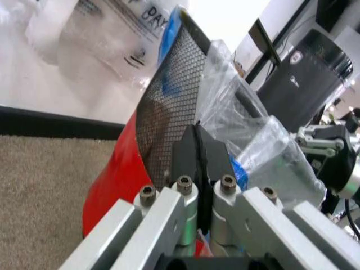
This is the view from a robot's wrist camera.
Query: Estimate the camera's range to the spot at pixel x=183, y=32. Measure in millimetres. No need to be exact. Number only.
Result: 181
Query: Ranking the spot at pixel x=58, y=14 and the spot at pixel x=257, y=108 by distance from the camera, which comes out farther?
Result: spot at pixel x=58, y=14
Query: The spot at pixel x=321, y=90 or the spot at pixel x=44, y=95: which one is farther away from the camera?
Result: spot at pixel x=321, y=90
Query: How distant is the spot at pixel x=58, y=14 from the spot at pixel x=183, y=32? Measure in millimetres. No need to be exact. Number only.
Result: 152
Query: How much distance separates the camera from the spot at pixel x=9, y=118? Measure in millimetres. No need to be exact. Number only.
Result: 340
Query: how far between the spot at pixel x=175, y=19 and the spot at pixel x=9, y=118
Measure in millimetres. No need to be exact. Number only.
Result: 348
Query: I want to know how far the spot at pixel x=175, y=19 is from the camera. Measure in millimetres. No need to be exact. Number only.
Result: 221
